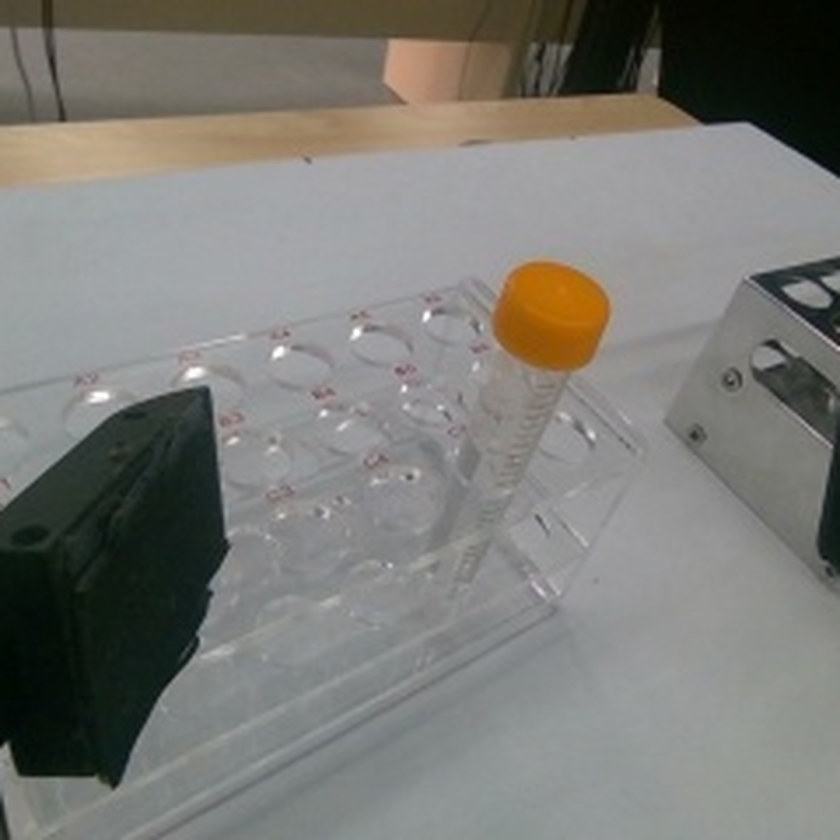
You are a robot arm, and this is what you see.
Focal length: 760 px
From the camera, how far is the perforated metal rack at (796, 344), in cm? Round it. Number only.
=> 26
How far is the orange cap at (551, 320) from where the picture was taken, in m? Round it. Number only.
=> 0.14
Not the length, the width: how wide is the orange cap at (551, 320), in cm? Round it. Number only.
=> 2
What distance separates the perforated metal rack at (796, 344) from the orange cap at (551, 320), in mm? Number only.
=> 157
